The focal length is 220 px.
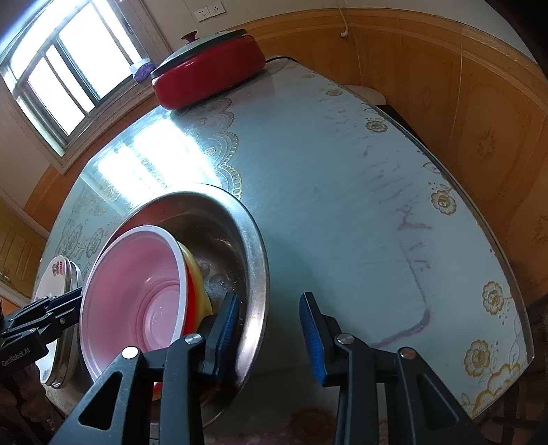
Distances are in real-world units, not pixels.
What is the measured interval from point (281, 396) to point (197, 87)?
0.565 m

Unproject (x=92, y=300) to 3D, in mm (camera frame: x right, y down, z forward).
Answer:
(-144, 58, 116)

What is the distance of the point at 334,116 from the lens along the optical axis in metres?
0.252

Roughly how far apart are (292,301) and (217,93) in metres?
0.497

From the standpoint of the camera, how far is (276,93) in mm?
352

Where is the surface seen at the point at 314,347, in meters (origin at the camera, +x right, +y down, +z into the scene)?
(0.017, 0.051, 0.077)

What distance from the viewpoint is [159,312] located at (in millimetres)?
141

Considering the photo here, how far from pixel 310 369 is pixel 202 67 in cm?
55.8

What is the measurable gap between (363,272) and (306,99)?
0.286 meters

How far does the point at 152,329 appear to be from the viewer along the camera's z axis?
135 millimetres

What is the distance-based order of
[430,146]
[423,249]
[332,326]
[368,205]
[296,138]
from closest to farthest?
[332,326]
[423,249]
[368,205]
[296,138]
[430,146]

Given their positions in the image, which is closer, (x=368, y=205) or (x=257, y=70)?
(x=368, y=205)

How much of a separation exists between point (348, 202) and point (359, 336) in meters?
0.105

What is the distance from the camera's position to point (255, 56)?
0.420 metres

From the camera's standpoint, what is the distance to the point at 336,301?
12.8 centimetres

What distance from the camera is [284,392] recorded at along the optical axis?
10.2 centimetres

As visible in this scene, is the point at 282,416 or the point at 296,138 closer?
the point at 282,416

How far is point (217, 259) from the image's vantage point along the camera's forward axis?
0.496ft

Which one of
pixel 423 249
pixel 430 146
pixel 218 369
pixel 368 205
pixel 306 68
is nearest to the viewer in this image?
pixel 218 369

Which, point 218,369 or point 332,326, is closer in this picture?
point 218,369

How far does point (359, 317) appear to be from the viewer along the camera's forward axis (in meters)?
0.118

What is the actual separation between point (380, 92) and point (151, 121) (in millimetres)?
1319

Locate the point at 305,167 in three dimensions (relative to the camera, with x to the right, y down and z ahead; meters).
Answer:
(0.031, -0.055, 0.208)
